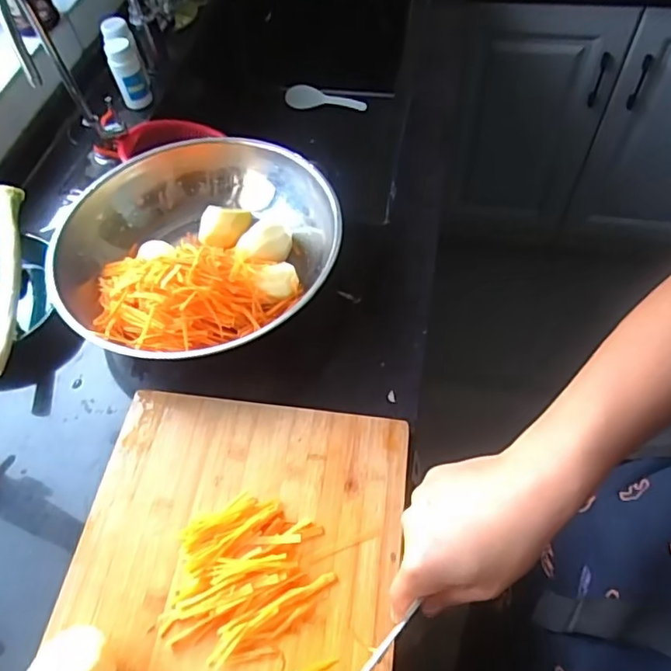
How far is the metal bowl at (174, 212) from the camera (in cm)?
63.9
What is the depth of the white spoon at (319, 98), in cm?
116.9
